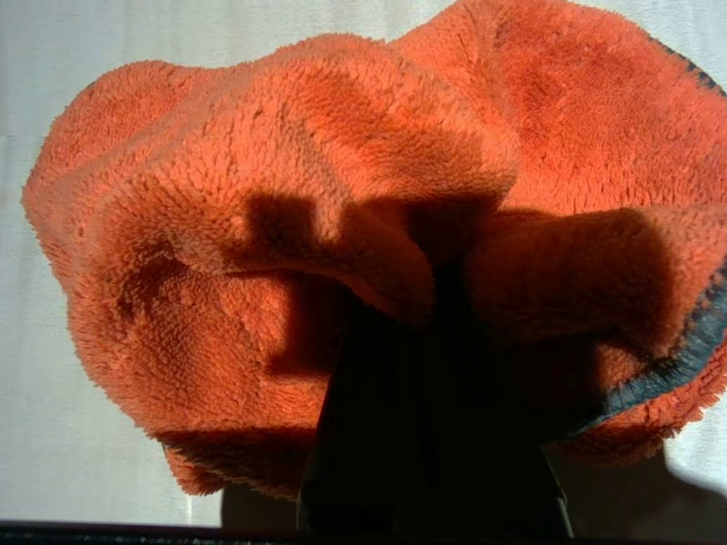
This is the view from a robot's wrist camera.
### Verify: point (285, 426) has smaller depth from the camera than point (12, 437).
Options: No | Yes
Yes

### What is the Euclidean distance between point (1, 227) and point (45, 446)?
Options: 20 cm | 10 cm | 7 cm | 14 cm
7 cm

### I need to know if point (210, 55) is closer than 7 cm to the camera.
Options: Yes | No
No

### Please tell me the depth of point (3, 437) as seen from the camera.
Options: 8 cm | 15 cm | 31 cm
15 cm

### Estimate how far from the lens point (1, 227) is.
Options: 25 cm | 15 cm
15 cm

### Distance of point (3, 437) relative to point (210, 55)?
Options: 9 cm | 13 cm
13 cm

### For the log: distance between point (12, 437) and point (150, 453)? [cm] A rough figure will do.
5 cm

### Looking at this photo, what's the depth of point (150, 453)?
Options: 7 cm | 15 cm
15 cm

